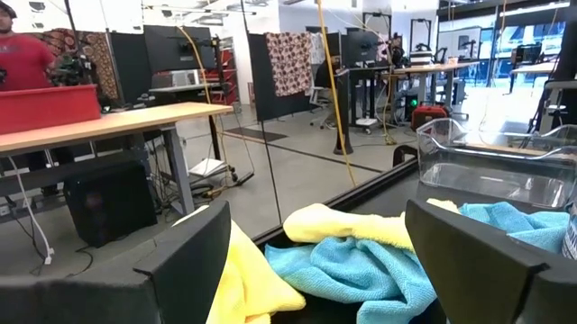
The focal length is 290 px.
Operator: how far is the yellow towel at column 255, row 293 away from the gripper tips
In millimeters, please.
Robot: 211
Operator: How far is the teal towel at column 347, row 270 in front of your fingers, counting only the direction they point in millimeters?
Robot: 154
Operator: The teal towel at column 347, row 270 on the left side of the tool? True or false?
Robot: false
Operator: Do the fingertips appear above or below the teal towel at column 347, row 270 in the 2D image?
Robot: above
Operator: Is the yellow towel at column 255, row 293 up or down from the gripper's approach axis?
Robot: down
